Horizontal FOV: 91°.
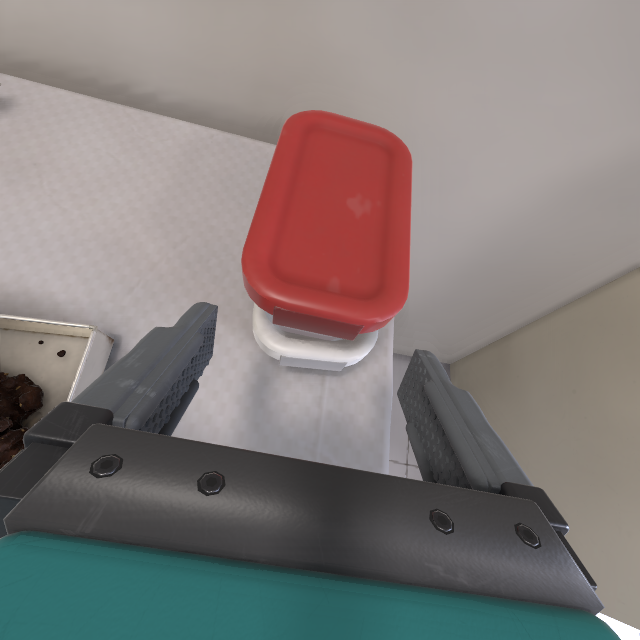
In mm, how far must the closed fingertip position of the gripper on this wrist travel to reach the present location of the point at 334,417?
143

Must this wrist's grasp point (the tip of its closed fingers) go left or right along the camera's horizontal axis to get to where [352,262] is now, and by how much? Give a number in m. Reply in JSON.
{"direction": "right", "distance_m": 0.023}

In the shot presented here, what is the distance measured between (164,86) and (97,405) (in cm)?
50.1

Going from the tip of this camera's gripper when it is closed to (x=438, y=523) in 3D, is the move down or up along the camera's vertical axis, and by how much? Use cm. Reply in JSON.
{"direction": "down", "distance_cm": 2.2}

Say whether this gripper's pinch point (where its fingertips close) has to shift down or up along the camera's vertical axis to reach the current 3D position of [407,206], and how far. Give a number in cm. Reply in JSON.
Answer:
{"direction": "up", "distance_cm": 9.1}

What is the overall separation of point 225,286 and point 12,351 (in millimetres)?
173

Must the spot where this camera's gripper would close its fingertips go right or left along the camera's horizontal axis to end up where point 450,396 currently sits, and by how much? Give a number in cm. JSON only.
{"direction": "right", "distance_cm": 5.3}

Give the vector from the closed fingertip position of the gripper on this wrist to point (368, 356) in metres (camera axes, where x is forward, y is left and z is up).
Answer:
(0.153, -0.051, -0.020)

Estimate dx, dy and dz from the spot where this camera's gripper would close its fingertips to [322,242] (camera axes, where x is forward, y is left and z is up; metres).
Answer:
(0.035, -0.005, 0.062)

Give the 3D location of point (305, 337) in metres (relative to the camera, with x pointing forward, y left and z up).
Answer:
(0.233, 0.011, -0.013)

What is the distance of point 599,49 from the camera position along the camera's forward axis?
1.067 feet

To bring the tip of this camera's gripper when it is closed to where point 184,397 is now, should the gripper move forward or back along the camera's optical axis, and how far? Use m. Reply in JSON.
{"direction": "back", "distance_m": 0.036}

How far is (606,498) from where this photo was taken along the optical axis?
22.35 inches

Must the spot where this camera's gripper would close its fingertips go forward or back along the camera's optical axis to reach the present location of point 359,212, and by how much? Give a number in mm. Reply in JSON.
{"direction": "forward", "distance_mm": 50}

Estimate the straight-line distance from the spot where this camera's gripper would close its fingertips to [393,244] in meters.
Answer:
0.088

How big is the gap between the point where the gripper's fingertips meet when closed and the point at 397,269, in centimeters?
7.4

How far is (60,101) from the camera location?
370 mm

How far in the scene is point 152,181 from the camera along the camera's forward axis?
34.6 centimetres

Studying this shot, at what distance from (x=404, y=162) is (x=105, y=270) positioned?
27.9 centimetres

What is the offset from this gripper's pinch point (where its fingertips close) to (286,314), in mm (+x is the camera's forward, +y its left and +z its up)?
(17, 15, 19)
